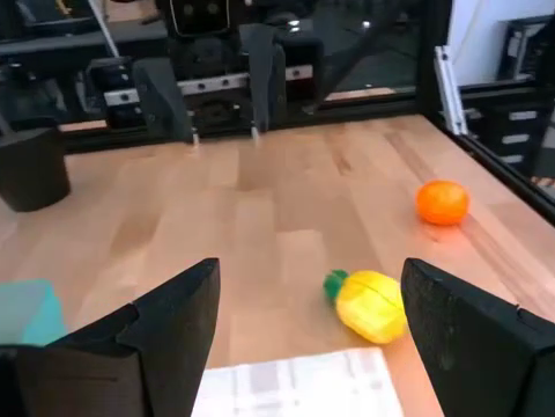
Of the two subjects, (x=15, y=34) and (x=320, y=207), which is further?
(x=15, y=34)

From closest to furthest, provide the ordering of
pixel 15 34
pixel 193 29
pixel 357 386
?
pixel 357 386, pixel 193 29, pixel 15 34

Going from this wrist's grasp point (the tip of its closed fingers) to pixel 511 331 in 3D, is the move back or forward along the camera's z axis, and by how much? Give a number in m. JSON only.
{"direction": "back", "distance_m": 0.046}

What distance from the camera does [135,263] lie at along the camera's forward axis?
1.283ft

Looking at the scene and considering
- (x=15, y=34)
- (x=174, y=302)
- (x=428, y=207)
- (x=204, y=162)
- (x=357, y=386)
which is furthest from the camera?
(x=15, y=34)

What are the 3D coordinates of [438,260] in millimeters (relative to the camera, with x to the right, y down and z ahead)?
(153, 49, 352)

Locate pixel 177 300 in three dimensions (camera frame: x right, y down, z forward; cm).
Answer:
(-2.1, 1.9, 7.8)

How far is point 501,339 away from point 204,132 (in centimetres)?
65.6

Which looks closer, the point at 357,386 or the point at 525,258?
the point at 357,386

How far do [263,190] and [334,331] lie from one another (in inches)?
9.69

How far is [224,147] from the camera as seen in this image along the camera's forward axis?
635 millimetres

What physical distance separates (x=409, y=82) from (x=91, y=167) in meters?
0.590

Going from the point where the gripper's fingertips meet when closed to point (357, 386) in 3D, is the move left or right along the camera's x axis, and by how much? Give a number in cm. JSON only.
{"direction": "right", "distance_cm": 4.3}

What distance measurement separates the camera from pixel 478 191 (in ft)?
1.468

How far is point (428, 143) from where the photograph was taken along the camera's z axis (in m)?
0.576

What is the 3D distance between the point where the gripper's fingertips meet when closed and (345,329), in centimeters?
20.4

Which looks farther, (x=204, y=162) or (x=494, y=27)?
(x=494, y=27)

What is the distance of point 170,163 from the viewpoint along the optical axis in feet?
1.968

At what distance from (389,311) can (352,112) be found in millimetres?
488

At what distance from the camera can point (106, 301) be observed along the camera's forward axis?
1.141ft

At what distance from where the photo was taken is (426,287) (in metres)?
0.089

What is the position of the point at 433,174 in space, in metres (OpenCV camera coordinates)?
(0.206, -0.045, 0.493)

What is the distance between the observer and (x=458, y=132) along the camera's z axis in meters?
0.588

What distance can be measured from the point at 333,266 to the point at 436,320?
0.906 ft

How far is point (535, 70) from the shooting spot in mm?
688

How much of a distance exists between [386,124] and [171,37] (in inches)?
17.85

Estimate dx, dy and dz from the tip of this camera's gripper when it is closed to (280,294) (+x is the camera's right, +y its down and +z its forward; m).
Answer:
(-0.008, 0.057, 0.224)
